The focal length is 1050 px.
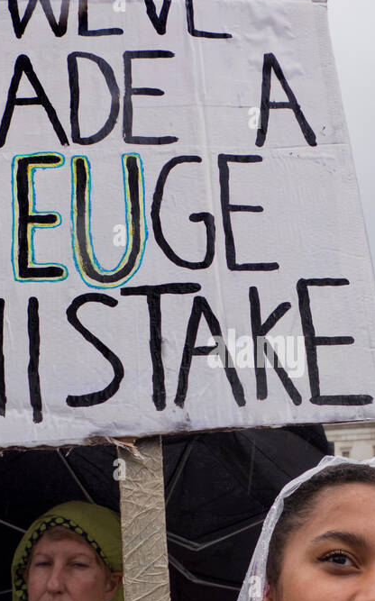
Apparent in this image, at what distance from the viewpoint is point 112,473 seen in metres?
2.98

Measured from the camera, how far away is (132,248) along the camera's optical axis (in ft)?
6.06

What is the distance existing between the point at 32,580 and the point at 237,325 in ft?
3.75

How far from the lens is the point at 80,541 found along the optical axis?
2660 mm

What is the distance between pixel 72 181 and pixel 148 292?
0.25m

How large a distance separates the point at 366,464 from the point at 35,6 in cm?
106

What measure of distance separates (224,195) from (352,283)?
0.27 m

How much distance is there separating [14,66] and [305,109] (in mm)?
529

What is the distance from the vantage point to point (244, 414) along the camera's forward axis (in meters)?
1.75

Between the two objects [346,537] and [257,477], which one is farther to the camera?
[257,477]

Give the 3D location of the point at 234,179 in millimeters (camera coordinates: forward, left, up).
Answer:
(1887, -85, 213)

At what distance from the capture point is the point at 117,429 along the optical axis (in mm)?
1732

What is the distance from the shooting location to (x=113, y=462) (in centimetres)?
300

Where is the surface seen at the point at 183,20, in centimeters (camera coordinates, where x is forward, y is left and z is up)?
(197, 1, 51)

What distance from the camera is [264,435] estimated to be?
2.80 meters

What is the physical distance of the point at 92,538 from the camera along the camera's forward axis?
2671 millimetres

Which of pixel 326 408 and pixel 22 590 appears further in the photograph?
pixel 22 590

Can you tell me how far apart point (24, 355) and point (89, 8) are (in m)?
0.66

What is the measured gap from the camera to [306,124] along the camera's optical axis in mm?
1921

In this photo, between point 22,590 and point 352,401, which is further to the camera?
point 22,590

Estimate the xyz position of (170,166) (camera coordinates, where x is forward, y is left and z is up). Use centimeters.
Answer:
(189, 3, 24)
